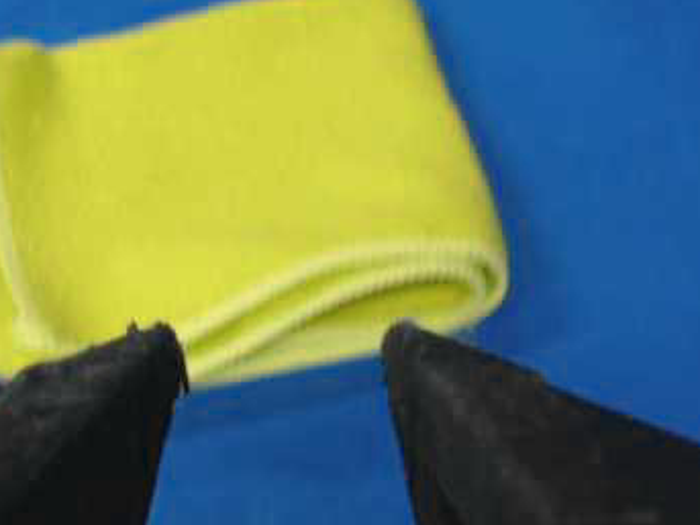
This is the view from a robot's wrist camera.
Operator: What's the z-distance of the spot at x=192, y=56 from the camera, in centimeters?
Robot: about 42.3 cm
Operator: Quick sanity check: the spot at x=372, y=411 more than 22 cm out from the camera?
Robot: yes
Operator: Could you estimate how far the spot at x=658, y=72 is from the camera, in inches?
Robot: about 16.5 in
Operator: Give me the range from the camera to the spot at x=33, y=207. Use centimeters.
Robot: about 38.1 cm
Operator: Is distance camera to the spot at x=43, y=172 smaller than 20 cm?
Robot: no
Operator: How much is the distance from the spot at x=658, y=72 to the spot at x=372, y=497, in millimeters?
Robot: about 177 mm
